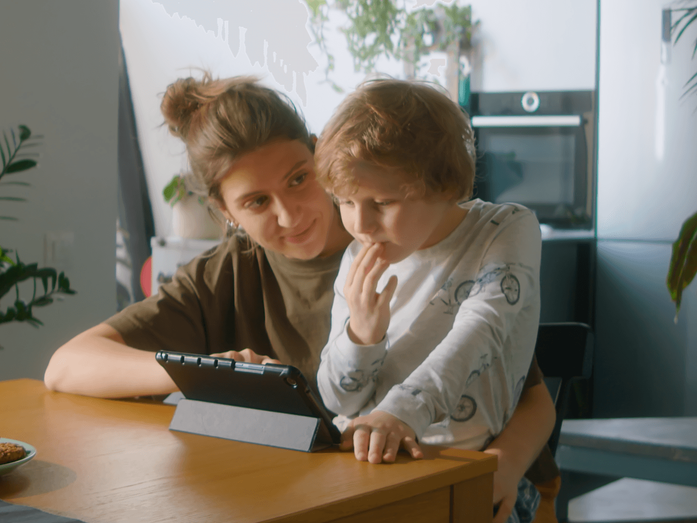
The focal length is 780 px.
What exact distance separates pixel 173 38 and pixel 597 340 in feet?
7.93

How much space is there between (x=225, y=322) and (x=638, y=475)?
1240 millimetres

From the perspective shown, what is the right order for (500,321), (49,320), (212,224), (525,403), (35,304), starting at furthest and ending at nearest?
(212,224)
(49,320)
(35,304)
(525,403)
(500,321)

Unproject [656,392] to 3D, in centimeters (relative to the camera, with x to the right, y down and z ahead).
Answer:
(127, 54, 322)

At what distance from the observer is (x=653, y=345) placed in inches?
127

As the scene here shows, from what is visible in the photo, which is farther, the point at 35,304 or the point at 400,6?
the point at 400,6

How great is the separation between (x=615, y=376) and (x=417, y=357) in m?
2.51

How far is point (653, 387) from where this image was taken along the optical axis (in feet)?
10.6

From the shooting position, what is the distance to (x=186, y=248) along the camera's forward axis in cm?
318

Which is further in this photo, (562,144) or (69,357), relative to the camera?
(562,144)

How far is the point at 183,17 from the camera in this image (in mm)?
3717

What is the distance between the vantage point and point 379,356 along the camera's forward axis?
924 mm

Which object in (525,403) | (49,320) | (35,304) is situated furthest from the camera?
(49,320)

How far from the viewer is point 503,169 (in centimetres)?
351

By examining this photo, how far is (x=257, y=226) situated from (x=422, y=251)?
0.32 m

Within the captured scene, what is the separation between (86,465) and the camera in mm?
759

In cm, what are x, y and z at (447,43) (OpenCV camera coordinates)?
(45, -98, 351)

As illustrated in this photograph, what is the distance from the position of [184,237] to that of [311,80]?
0.95 m

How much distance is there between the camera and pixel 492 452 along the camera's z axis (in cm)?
101

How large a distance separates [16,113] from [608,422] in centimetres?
199

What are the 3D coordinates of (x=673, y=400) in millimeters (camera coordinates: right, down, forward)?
(1330, 567, 3180)

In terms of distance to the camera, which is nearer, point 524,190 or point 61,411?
point 61,411

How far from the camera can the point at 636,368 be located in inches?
128
